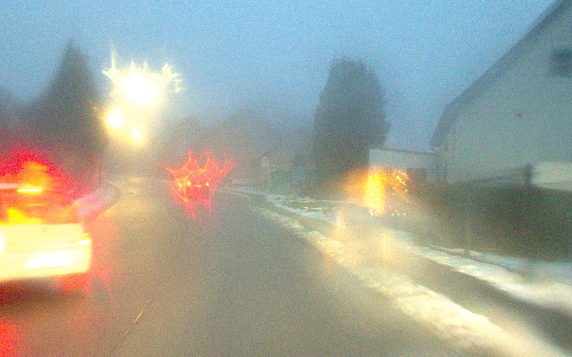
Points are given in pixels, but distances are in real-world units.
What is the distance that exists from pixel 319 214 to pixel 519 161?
856 centimetres

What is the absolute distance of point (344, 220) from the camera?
23.1 m

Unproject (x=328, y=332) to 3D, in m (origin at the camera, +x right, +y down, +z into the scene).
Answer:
(0.45, 1.56, 6.71)

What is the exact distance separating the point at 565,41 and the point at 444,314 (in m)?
19.0

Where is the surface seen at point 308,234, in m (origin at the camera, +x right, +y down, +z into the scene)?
(0.63, 1.49, 17.69)

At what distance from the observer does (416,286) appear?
8.84 meters

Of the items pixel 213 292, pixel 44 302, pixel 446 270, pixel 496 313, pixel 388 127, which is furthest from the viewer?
pixel 388 127

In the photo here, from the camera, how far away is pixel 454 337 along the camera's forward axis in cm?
668

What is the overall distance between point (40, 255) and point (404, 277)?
16.8 ft

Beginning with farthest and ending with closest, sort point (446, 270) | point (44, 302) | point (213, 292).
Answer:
point (446, 270) > point (213, 292) > point (44, 302)

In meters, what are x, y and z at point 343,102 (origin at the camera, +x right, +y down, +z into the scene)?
(3.58, -4.51, 39.24)

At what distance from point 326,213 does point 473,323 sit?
67.6 ft

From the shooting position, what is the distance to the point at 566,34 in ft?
76.0

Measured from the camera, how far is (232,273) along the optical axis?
1055 cm

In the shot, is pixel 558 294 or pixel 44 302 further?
pixel 558 294

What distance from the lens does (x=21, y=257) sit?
7.56 metres

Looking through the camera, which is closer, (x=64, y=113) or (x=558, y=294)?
(x=558, y=294)

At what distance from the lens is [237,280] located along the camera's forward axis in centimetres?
981

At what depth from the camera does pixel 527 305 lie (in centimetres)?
801

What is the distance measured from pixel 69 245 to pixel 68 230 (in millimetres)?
190

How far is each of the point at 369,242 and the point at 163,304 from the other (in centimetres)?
930

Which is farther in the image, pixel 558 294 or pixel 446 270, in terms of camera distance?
pixel 446 270

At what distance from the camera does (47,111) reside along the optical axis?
4941 centimetres
